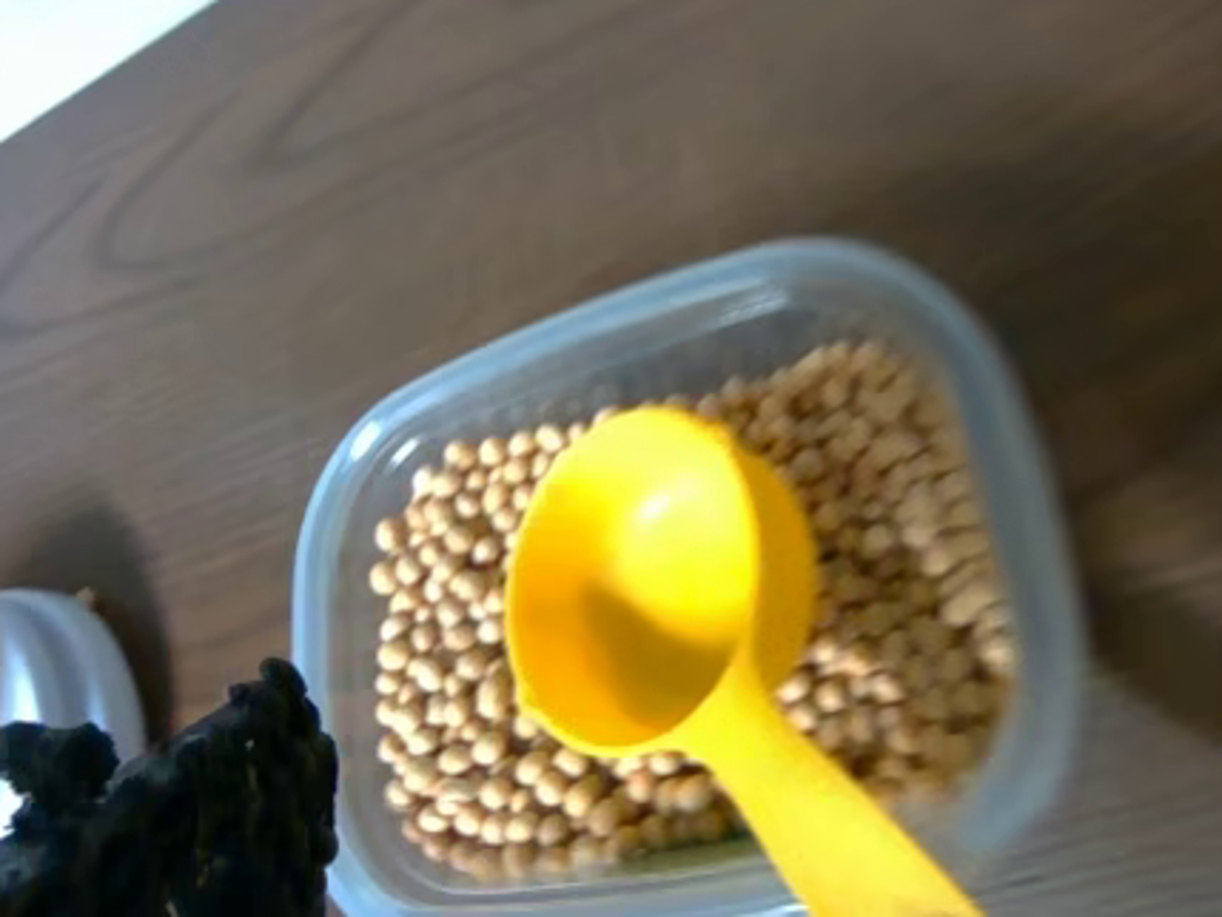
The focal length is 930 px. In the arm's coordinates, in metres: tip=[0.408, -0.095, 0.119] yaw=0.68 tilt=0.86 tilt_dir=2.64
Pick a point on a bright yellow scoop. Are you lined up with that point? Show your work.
Bright yellow scoop: pixel (662, 579)
Going straight down, the gripper lands at: (934, 736)
Offset right in the picture: about -0.057 m
Offset up in the picture: about 0.031 m
Picture right, in the arm's axes = (cos(yaw), sin(yaw)) = (cos(0.68), sin(0.68)) = (0.778, 0.629)
Picture up, in the arm's axes = (-sin(yaw), cos(yaw)) = (-0.629, 0.778)
Move = offset right * picture right + offset up * picture up = -0.057 * (0.778, 0.629) + 0.031 * (-0.629, 0.778) = (-0.064, -0.012) m
New position = tip + move = (0.408, -0.095) + (-0.064, -0.012) = (0.344, -0.107) m
Length of the move = sqrt((-0.064)^2 + (-0.012)^2) = 0.065 m
Lined up (within 0.02 m)? 0.065 >= 0.02, so no
